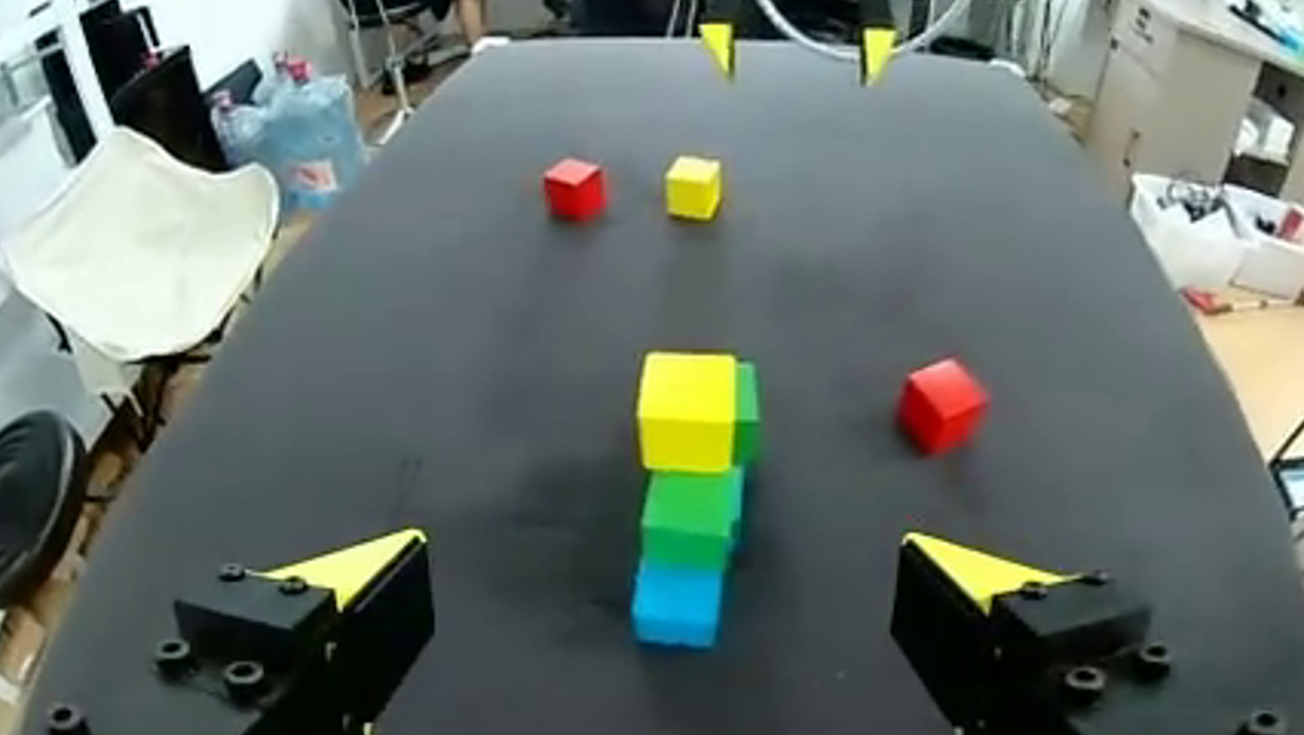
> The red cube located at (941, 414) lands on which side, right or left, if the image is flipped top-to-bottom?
right
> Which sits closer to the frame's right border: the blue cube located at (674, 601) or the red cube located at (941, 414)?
the red cube
